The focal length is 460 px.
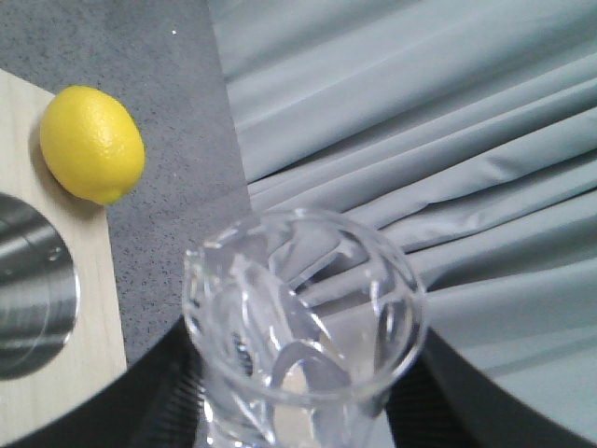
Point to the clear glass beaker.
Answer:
[303,321]

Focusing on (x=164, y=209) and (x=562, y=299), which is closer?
(x=164, y=209)

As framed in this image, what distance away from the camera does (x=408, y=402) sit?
0.312 feet

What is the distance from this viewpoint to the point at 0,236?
0.12m

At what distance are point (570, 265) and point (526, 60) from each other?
0.28 metres

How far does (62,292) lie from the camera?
134 mm

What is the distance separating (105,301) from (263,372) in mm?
253

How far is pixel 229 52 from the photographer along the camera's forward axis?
79.3 cm

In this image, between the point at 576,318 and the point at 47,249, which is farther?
the point at 576,318

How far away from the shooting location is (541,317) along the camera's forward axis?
54.3cm

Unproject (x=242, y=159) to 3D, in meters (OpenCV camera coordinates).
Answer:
(-0.096, -0.089, 0.734)

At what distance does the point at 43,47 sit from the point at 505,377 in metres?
0.61

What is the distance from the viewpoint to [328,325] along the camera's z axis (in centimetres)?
14.0

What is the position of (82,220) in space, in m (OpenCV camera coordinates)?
(-0.166, 0.005, 0.348)

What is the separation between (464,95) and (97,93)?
508 mm

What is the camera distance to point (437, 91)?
0.66 meters

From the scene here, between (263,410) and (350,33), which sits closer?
(263,410)

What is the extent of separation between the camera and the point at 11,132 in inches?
12.42
